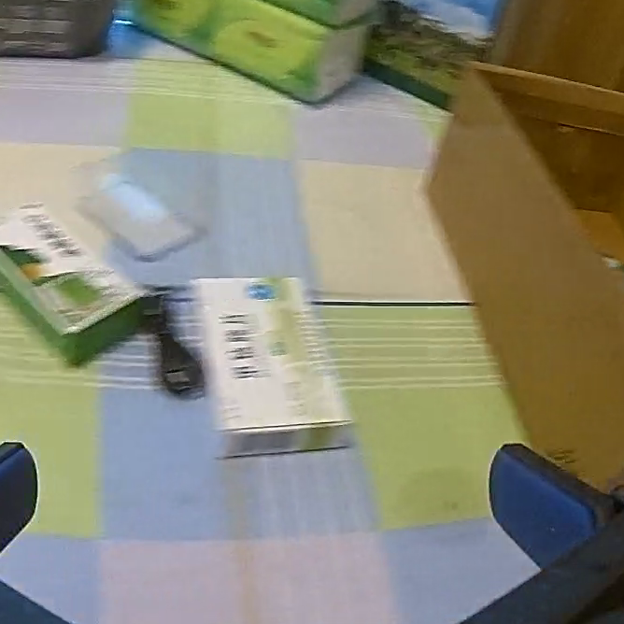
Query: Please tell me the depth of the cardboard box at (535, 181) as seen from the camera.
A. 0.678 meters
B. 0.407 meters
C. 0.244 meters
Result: B
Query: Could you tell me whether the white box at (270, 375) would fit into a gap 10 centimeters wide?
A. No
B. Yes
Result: B
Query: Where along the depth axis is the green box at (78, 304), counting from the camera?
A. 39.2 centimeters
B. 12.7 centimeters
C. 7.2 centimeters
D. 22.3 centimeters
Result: A
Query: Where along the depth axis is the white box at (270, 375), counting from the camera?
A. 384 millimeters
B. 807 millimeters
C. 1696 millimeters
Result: A
